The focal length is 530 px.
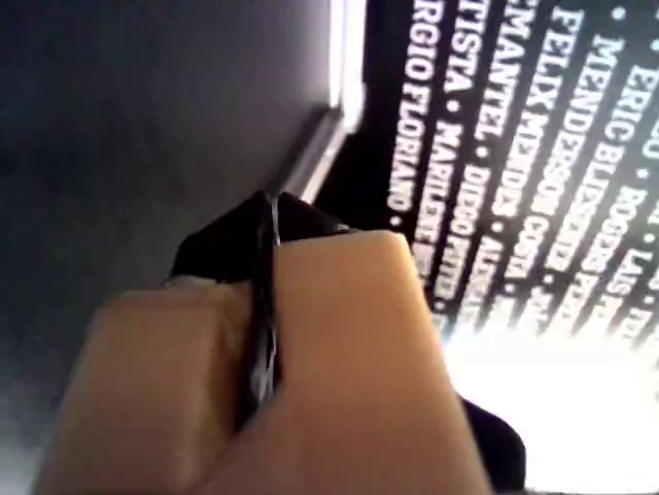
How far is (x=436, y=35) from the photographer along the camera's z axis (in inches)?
21.18
